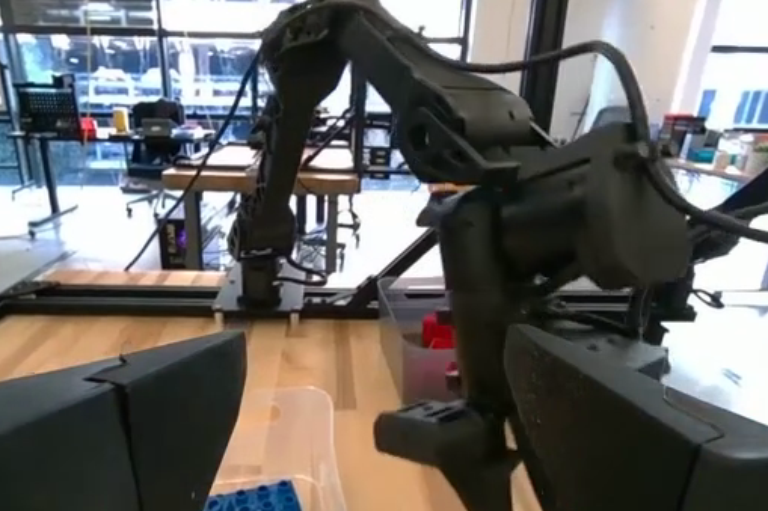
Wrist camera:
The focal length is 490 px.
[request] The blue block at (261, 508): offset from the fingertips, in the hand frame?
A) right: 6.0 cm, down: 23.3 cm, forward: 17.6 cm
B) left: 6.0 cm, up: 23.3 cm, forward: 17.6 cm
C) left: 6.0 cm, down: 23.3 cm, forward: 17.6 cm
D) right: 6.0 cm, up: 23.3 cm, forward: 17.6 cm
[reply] C
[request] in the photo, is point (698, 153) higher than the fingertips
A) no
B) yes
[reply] B
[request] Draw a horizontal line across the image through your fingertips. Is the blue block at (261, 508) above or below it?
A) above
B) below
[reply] B
